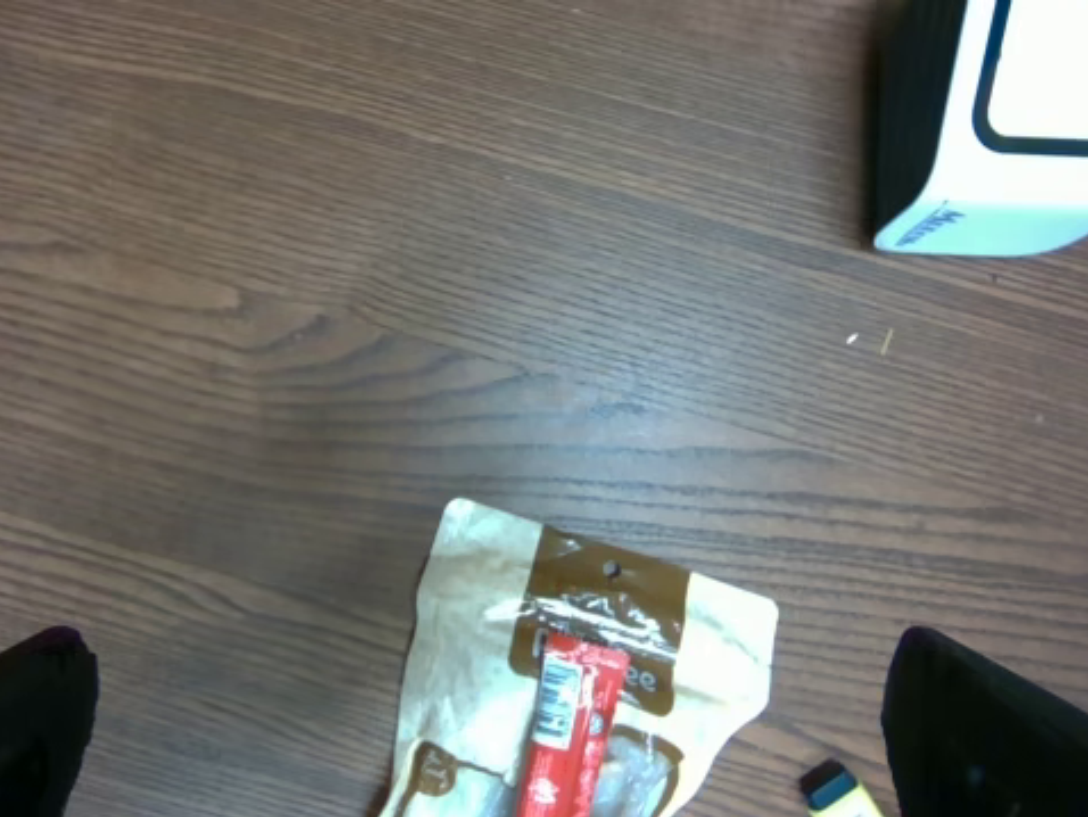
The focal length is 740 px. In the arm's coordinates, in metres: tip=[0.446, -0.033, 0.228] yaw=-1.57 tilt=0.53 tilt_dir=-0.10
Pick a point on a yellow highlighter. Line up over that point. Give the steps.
Yellow highlighter: pixel (836, 788)
Going straight down, the gripper lands at: (447, 525)
Error right in the picture ≈ 0.173 m
Error up in the picture ≈ -0.116 m
Picture right, in the arm's axes = (cos(yaw), sin(yaw)) = (cos(-1.57), sin(-1.57)) = (0.001, -1.000)
Picture up, in the arm's axes = (-sin(yaw), cos(yaw)) = (1.000, 0.001)
Move = error right × picture right + error up × picture up = 0.173 × (0.001, -1.000) + (-0.116) × (1.000, 0.001) = (-0.116, -0.173) m
Goal = tip + move = (0.446, -0.033) + (-0.116, -0.173) = (0.330, -0.206) m
Length of the move = √((-0.116)² + (-0.173)²) = 0.208 m
Already lined up (within 0.02 m)? 0.208 ≥ 0.02, so no
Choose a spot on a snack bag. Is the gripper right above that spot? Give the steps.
Snack bag: pixel (524, 583)
Going straight down, the gripper lands at: (447, 525)
Error right in the picture ≈ 0.033 m
Error up in the picture ≈ -0.024 m
Picture right, in the arm's axes = (cos(yaw), sin(yaw)) = (cos(-1.57), sin(-1.57)) = (0.001, -1.000)
Picture up, in the arm's axes = (-sin(yaw), cos(yaw)) = (1.000, 0.001)
Move = error right × picture right + error up × picture up = 0.033 × (0.001, -1.000) + (-0.024) × (1.000, 0.001) = (-0.024, -0.033) m
Goal = tip + move = (0.446, -0.033) + (-0.024, -0.033) = (0.422, -0.066) m
Length of the move = √((-0.024)² + (-0.033)²) = 0.041 m
Lined up (within 0.02 m)? 0.041 ≥ 0.02, so no
